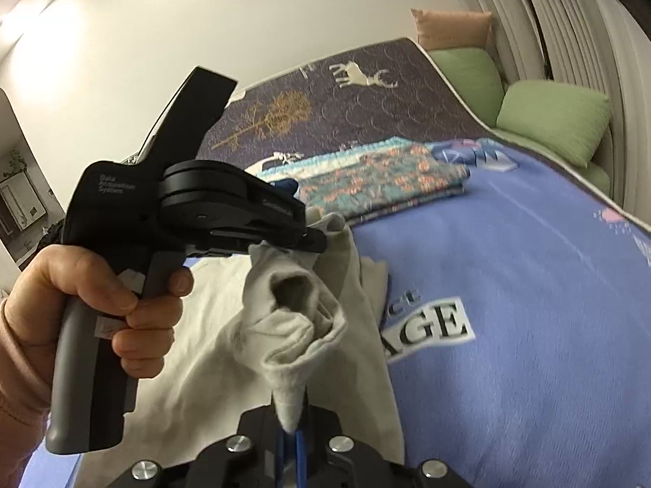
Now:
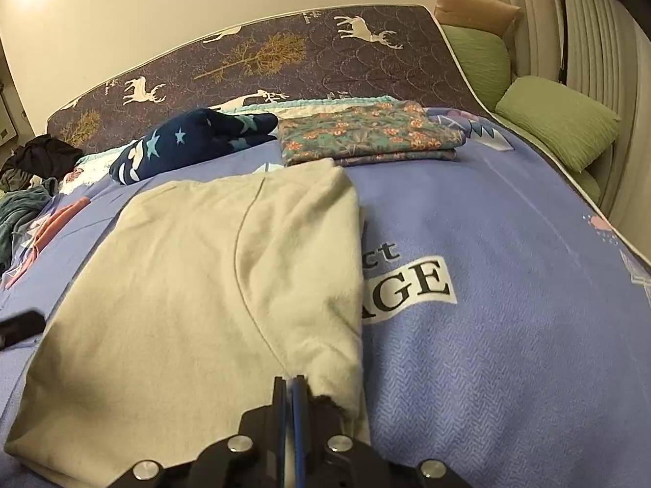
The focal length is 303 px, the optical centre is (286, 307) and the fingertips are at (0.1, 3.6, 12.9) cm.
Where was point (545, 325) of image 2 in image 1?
[561, 336]
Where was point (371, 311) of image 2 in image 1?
[399, 348]
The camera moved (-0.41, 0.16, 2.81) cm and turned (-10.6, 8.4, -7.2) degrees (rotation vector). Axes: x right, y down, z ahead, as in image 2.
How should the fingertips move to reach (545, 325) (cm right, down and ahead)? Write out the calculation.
Match in image 1: (561, 336)
Lens distortion: too large to triangulate
Depth ≈ 13.0 cm
Right of the camera ≈ 15.5 cm
Down from the camera ≈ 1.0 cm
Offset = (right, down, depth) - fingertips = (15.5, 1.0, 13.0) - (0.1, 3.6, 12.9) = (15.4, -2.6, 0.1) cm
Between the fingers? no
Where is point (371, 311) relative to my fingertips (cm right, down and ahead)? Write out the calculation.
Match in image 1: (399, 348)
Lens distortion: too large to triangulate
Depth ≈ 16.3 cm
Right of the camera = (x - centre x) * depth / focal length = (371 - 286) * 16.3 / 303 = 4.6 cm
Down from the camera = (y - centre y) * depth / focal length = (311 - 307) * 16.3 / 303 = 0.2 cm
Offset = (right, down, depth) - fingertips = (4.6, 0.2, 16.3) - (0.1, 3.6, 12.9) = (4.5, -3.4, 3.4) cm
Between the fingers? no
